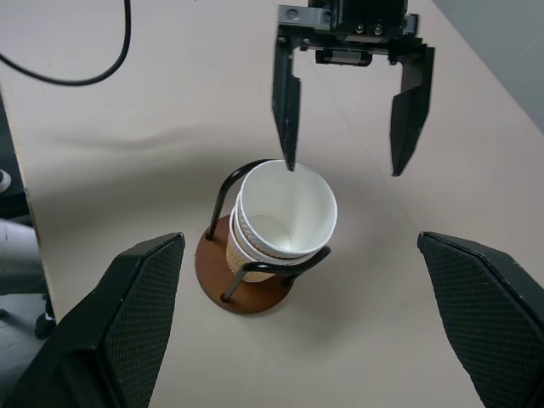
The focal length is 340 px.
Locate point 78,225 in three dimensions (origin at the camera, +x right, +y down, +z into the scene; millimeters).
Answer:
(-183, 20, 325)

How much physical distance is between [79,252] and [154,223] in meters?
0.072

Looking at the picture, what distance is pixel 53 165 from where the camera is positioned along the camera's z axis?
1.129ft

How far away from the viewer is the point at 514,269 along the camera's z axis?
0.073 m

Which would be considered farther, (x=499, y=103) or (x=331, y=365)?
(x=499, y=103)

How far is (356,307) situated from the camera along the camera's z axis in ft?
1.161

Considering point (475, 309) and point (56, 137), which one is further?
point (56, 137)

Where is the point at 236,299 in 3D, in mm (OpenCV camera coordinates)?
(-29, 91, 323)

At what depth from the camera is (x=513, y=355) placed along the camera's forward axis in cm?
6.4

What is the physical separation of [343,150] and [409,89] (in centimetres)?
27.2

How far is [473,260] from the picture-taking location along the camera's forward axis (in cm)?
7.7

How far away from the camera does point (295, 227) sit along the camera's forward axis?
0.298m

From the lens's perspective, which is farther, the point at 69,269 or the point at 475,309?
the point at 69,269

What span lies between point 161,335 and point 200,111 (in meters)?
0.377

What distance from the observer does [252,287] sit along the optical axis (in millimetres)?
331

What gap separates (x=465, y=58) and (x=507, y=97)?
0.111 metres

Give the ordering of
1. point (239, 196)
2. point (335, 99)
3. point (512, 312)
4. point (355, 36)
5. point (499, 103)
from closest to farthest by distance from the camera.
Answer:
point (512, 312)
point (355, 36)
point (239, 196)
point (335, 99)
point (499, 103)

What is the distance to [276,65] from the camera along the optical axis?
0.201 meters

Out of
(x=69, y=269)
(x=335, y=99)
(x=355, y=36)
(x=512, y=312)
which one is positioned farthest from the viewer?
(x=335, y=99)

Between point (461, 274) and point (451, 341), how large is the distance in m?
0.018

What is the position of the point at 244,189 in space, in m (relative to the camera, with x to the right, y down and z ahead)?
(-0.017, -0.011, 0.247)

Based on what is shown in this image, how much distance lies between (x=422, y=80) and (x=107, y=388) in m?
0.195

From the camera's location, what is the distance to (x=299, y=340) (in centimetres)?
32.5
